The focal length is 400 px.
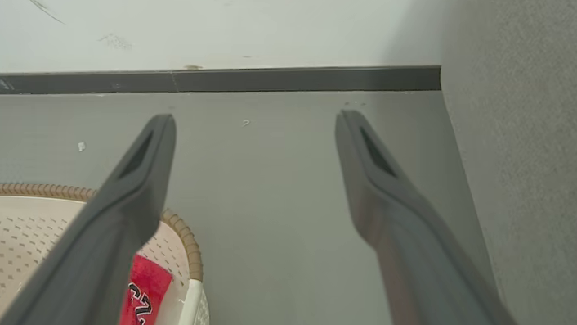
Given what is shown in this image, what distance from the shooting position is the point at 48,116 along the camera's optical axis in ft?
1.958

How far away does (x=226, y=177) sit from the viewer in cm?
52.6

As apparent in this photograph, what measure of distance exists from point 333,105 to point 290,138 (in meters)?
0.080

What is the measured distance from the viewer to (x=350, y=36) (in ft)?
1.674

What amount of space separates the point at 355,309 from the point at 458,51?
10.44 inches

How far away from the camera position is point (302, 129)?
22.10 inches

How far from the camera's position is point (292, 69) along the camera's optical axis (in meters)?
0.562

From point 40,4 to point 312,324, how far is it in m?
0.506

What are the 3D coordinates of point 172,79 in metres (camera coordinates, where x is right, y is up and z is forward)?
(-0.173, 0.122, 0.586)

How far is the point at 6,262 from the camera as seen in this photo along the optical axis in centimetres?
41.8

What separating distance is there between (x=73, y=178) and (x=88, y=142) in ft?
0.198

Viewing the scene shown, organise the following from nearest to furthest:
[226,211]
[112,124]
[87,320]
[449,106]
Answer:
[87,320] → [449,106] → [226,211] → [112,124]

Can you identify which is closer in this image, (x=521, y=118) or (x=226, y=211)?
(x=521, y=118)

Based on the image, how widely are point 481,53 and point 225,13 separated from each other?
291mm

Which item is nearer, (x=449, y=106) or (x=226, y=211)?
(x=449, y=106)

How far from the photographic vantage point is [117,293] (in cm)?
7.3

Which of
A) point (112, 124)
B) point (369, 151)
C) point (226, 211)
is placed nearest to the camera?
point (369, 151)

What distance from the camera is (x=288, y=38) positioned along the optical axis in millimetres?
517

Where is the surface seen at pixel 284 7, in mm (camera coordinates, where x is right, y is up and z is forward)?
(-5, 184, 476)

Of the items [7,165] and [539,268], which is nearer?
[539,268]

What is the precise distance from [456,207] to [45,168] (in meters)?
0.529

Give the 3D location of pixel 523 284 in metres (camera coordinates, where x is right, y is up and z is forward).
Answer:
(0.145, -0.075, 0.285)

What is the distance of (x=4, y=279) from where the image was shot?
1.387ft
